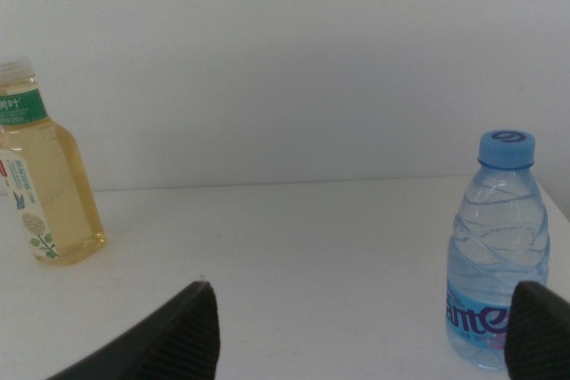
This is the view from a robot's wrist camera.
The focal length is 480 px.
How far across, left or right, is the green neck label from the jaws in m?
left 0.296
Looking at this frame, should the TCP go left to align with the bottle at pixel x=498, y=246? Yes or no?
No
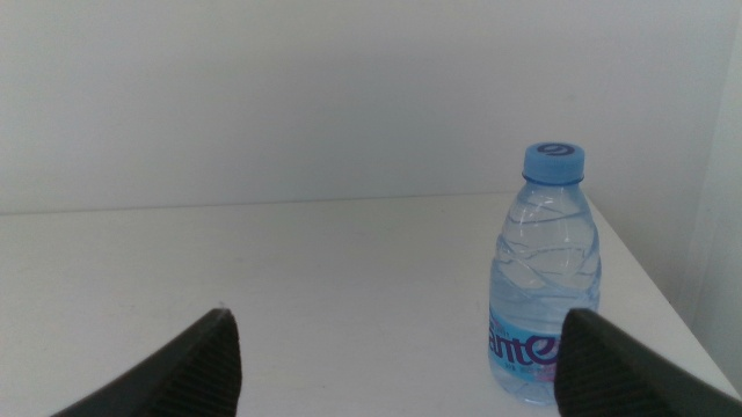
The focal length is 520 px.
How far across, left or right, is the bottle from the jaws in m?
right 0.089
